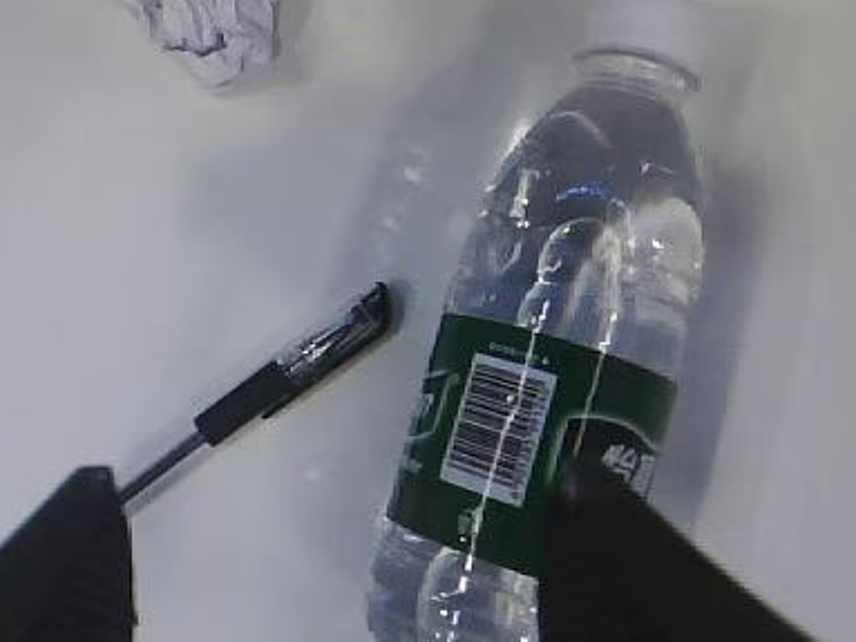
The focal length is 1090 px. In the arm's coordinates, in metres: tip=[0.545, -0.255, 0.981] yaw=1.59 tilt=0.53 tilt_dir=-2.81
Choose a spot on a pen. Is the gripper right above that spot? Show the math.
Pen: at (260, 397)
Spot straight below the gripper: (426, 414)
Offset right in the image ≈ -0.051 m
Offset up in the image ≈ 0.003 m
Image right, in the arm's axes = (cos(yaw), sin(yaw)) = (cos(1.59), sin(1.59)) = (-0.019, 1.000)
Image up, in the arm's axes = (-sin(yaw), cos(yaw)) = (-1.000, -0.019)
Move = offset right · image right + offset up · image up = -0.051 · (-0.019, 1.000) + 0.003 · (-1.000, -0.019) = (-0.002, -0.051) m
Target = tip + move = (0.545, -0.255) + (-0.002, -0.051) = (0.543, -0.306) m
Length of the move = √((-0.002)² + (-0.051)²) = 0.051 m
Lined up (within 0.02 m)? 0.051 ≥ 0.02, so no
